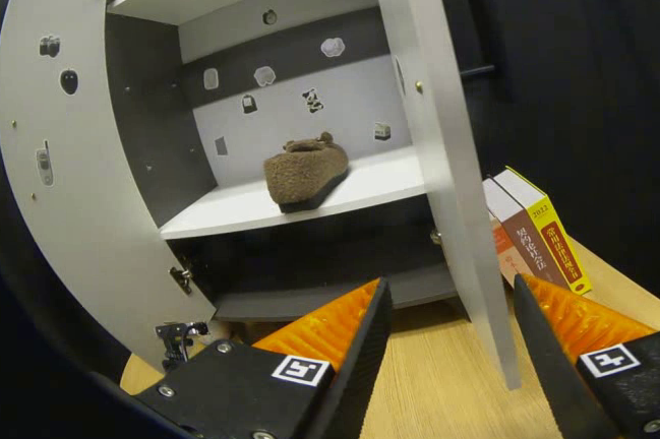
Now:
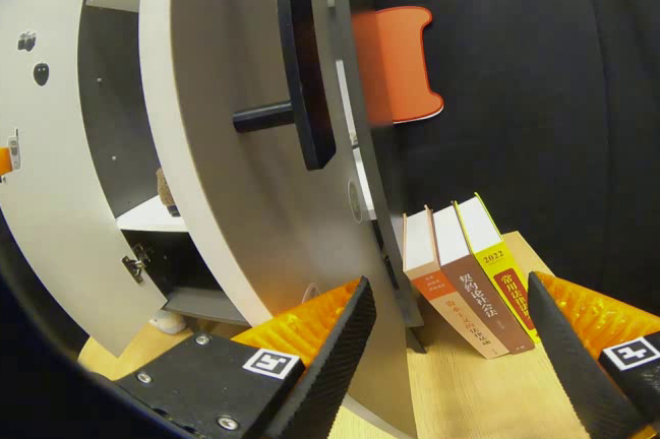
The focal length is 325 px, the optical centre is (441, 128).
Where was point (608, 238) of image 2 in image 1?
[611, 207]
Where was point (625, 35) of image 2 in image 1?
[610, 24]
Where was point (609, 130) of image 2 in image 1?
[602, 110]
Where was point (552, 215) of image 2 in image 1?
[560, 190]
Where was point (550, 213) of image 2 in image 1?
[558, 188]
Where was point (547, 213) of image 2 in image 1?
[555, 188]
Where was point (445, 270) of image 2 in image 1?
[505, 226]
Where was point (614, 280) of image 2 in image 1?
[621, 247]
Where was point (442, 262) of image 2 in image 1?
[501, 219]
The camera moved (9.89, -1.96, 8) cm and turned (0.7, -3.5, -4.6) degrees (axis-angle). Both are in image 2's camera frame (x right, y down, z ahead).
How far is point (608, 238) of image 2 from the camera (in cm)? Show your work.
In image 1: (611, 207)
Lens distortion: too large to triangulate
Estimated depth ~ 89.2 cm
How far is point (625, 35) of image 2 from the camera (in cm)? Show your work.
In image 1: (610, 24)
Lens distortion: too large to triangulate
Estimated depth ~ 75.4 cm
